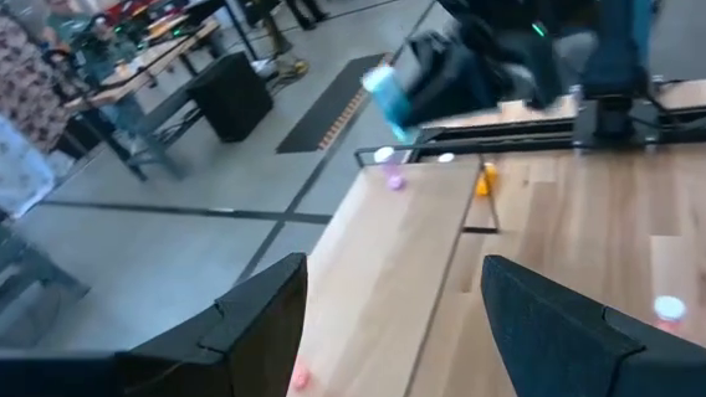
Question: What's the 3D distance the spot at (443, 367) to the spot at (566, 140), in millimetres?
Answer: About 471 mm

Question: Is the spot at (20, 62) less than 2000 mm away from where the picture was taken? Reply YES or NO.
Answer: NO

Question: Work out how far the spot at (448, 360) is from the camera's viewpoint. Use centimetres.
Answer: About 52.7 cm

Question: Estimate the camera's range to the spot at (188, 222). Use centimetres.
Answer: About 289.4 cm

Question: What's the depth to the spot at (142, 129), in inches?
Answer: About 124.6 in

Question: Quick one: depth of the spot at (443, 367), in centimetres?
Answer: About 52.3 cm

